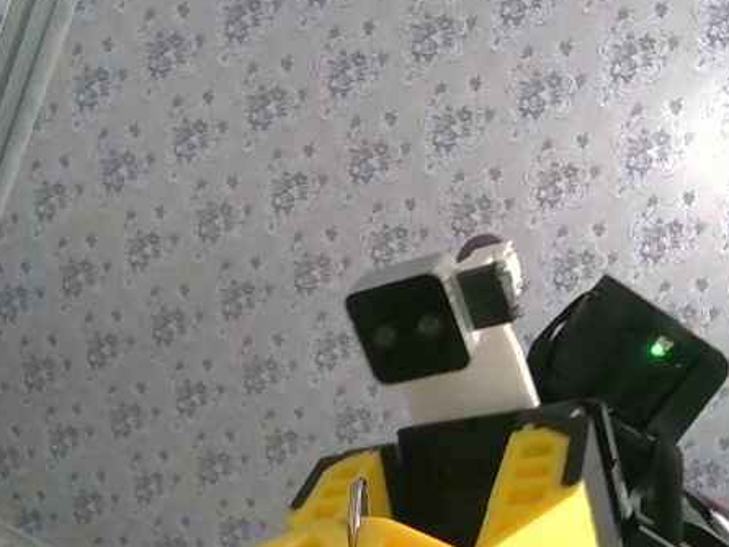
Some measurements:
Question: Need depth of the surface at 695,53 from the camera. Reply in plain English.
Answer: The surface at 695,53 sits 60.7 cm from the camera.

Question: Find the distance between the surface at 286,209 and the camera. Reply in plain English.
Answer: The depth of the surface at 286,209 is 66.9 cm.

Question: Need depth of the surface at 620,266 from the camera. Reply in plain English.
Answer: The distance from the camera to the surface at 620,266 is 64.6 cm.

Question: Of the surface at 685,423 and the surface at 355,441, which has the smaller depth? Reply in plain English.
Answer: The surface at 685,423 and the surface at 355,441 differ in depth, and the closer of them is the surface at 685,423.

